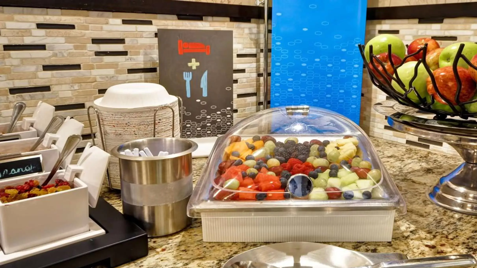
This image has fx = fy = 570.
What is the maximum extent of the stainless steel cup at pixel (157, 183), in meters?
Physically, the stainless steel cup at pixel (157, 183) is about 0.129 meters in length.
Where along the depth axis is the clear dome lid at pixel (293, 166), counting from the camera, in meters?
From where the picture was taken, the clear dome lid at pixel (293, 166) is about 0.815 meters away.
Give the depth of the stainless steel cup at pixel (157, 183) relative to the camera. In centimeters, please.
In this image, the depth of the stainless steel cup at pixel (157, 183) is roughly 73.4 centimeters.
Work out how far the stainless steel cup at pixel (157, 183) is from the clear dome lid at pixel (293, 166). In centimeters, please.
The distance of the stainless steel cup at pixel (157, 183) from the clear dome lid at pixel (293, 166) is about 19.5 centimeters.
